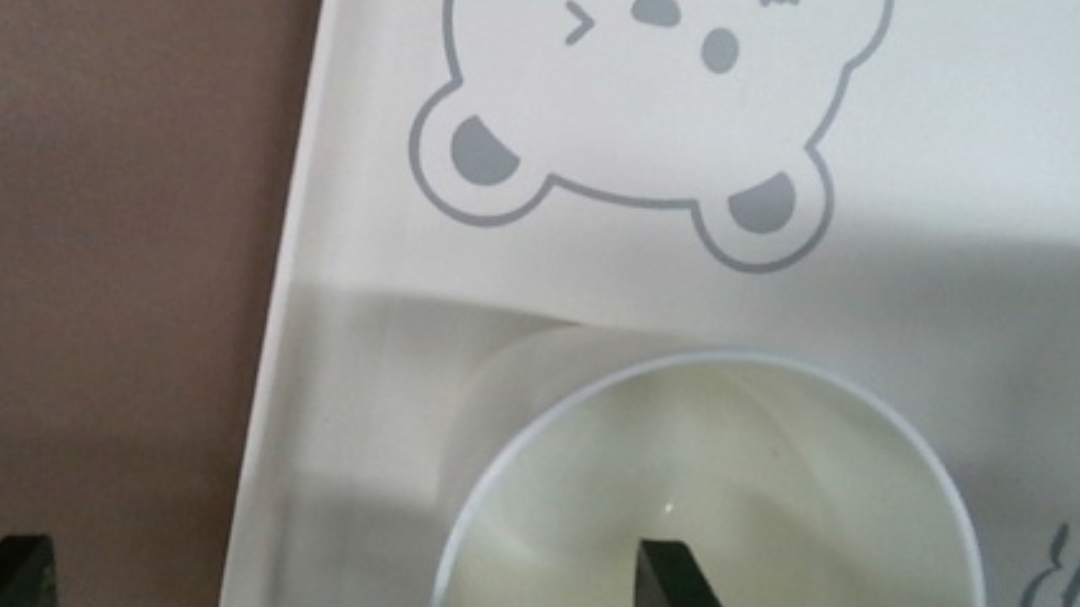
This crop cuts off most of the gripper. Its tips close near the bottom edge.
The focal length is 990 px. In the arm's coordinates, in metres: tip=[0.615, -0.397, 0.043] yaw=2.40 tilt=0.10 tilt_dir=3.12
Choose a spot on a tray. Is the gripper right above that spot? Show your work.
Tray: pixel (1010, 161)
Where the gripper would land: (343, 506)
Error right in the image ≈ 0.150 m
Error up in the image ≈ 0.073 m
Image right, in the arm's axes = (cos(yaw), sin(yaw)) = (cos(2.40), sin(2.40)) = (-0.737, 0.675)
Image up, in the arm's axes = (-sin(yaw), cos(yaw)) = (-0.675, -0.737)
Move = error right × image right + error up × image up = 0.150 × (-0.737, 0.675) + 0.073 × (-0.675, -0.737) = (-0.160, 0.047) m
Target = tip + move = (0.615, -0.397) + (-0.160, 0.047) = (0.455, -0.350) m
Distance to move = √((-0.160)² + 0.047²) = 0.167 m
Lined up (within 0.02 m)? 0.167 ≥ 0.02, so no
